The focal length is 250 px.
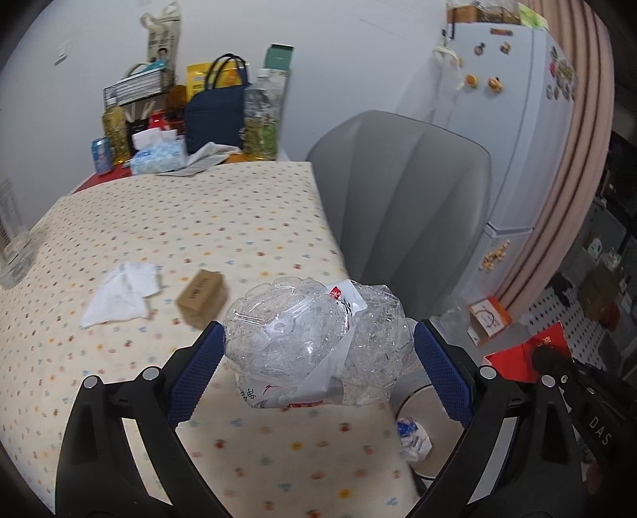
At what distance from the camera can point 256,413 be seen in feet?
0.48

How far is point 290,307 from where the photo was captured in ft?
0.38

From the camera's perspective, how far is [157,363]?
0.525ft

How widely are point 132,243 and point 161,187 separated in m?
0.19

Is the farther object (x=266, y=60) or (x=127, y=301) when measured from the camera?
(x=266, y=60)

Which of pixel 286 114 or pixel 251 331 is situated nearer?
pixel 251 331

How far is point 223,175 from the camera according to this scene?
464mm

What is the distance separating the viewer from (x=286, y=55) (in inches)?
25.72

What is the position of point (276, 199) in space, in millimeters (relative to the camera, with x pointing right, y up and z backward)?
(-69, 92, -398)

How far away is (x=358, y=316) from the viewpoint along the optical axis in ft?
0.37

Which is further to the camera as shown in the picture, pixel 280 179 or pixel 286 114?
pixel 286 114

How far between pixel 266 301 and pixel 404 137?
0.56 m

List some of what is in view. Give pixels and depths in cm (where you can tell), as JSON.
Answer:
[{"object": "fridge", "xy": [518, 140]}, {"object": "tissue pack", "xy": [157, 155], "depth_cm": 44.3}, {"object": "crushed clear plastic bottle", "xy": [311, 343]}, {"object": "crumpled white tissue", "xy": [120, 295], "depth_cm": 18.6}, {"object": "small brown cardboard box", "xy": [201, 297], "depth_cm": 18.6}, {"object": "dotted tablecloth", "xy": [199, 223], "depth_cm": 32.3}]

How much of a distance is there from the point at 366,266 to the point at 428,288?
0.763 feet

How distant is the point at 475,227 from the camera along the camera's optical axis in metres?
0.36

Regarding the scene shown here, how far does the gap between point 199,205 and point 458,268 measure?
1.507 feet

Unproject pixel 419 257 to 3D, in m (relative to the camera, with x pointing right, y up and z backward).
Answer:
(0.213, -0.005, -0.488)

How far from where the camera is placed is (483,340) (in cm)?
97.8
